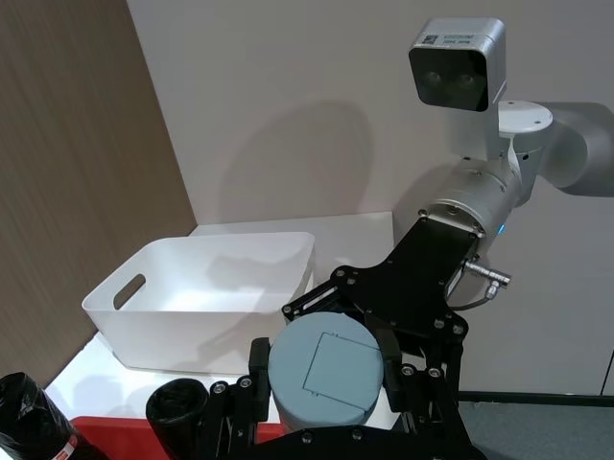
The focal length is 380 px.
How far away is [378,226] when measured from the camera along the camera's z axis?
2.685 feet

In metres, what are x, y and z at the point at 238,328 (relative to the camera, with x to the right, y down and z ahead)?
(-0.082, 0.121, 0.444)

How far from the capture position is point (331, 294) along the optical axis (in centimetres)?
24.2

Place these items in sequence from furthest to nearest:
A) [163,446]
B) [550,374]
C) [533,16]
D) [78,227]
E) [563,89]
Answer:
[550,374], [563,89], [533,16], [78,227], [163,446]

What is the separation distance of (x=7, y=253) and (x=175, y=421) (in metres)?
0.397

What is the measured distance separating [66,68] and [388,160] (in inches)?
23.77

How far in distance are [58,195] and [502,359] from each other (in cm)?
110.5

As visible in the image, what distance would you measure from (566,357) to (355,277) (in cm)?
105.1

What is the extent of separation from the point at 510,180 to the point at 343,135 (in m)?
0.536

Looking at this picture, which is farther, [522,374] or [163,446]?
[522,374]

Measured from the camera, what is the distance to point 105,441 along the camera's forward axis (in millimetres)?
379

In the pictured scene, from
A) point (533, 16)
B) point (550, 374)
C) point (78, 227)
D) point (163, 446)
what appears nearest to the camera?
point (163, 446)

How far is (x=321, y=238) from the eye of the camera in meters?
0.806

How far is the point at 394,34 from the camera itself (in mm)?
693

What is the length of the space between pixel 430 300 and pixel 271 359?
0.350ft

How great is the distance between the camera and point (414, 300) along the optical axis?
0.735 ft

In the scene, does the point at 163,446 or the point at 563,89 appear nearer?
the point at 163,446

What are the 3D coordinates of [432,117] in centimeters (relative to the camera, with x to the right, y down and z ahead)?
(24.7, -21.6, 75.3)

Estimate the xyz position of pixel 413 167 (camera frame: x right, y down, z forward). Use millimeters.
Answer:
(223, -125, 805)

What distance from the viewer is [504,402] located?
1128 millimetres

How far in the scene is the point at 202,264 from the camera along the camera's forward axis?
0.651 m

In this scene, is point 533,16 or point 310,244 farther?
point 533,16

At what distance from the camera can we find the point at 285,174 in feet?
2.810
